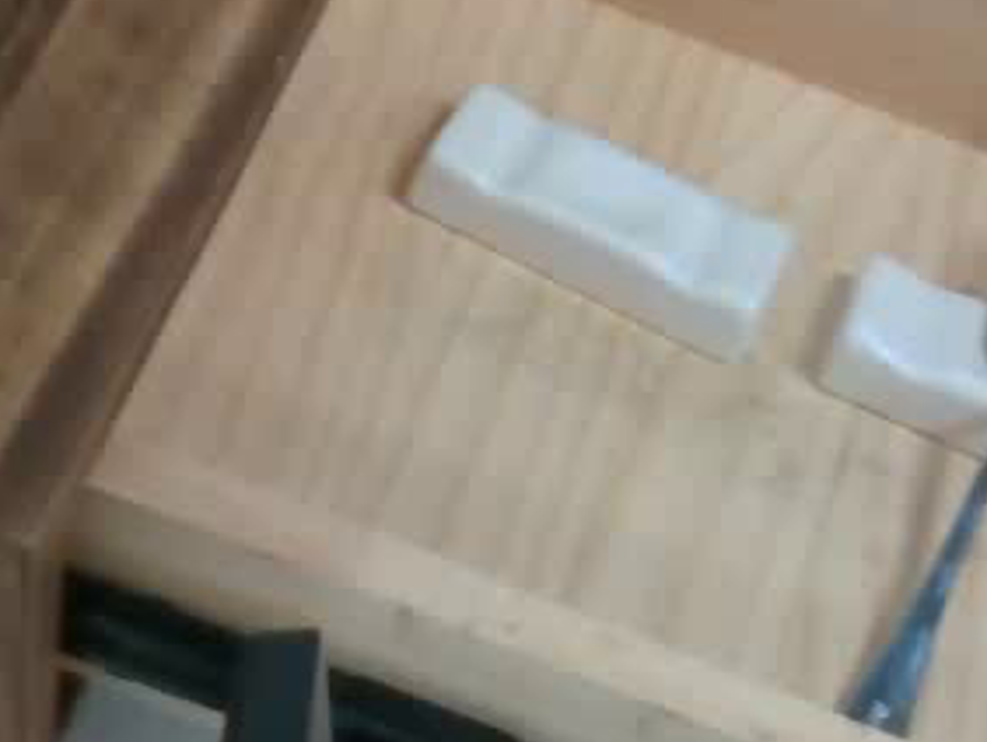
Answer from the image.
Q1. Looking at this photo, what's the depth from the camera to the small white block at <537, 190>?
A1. Roughly 0.591m.

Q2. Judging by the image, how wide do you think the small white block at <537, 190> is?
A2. Somewhere near 0.042m.

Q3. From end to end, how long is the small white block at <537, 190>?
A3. 0.102m or so.

